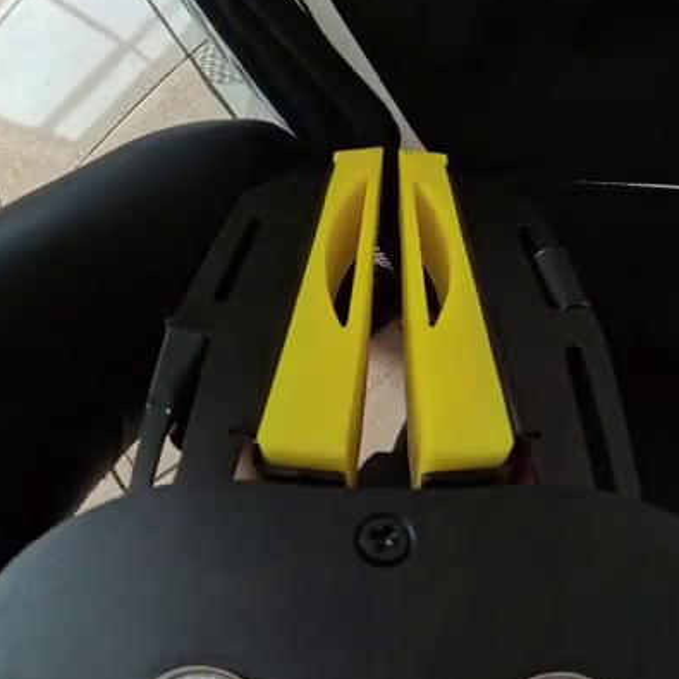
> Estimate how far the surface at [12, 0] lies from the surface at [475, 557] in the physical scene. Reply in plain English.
It comes to 1604mm.
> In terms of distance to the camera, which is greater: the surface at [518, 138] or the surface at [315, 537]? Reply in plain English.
The surface at [518, 138] is deeper.
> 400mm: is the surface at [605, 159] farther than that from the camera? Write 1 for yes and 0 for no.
0
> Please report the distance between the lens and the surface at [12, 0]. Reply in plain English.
Around 961mm.
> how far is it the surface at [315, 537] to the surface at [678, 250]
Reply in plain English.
Around 220mm, point to point.
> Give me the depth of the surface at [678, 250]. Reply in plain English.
Looks like 193mm.
